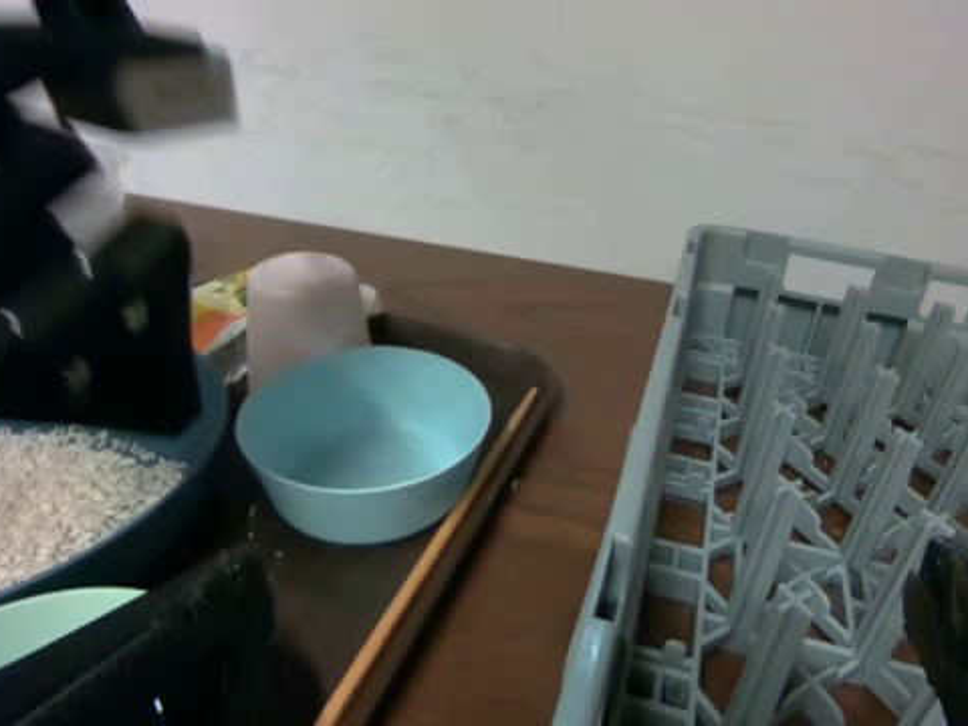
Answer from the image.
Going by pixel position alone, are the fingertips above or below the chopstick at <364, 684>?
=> Above.
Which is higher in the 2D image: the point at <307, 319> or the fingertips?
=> The point at <307, 319>.
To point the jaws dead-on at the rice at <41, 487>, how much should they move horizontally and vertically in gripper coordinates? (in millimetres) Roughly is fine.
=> Left: 253 mm, then down: 109 mm.
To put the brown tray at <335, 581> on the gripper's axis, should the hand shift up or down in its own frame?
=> Down.
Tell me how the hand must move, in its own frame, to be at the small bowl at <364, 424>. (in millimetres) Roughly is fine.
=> Left: 124 mm, then down: 116 mm, then forward: 250 mm.
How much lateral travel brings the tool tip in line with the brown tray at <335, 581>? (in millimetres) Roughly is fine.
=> Left: 106 mm.
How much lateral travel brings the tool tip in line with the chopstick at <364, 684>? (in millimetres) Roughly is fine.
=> Left: 80 mm.
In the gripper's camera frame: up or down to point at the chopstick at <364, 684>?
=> Down.
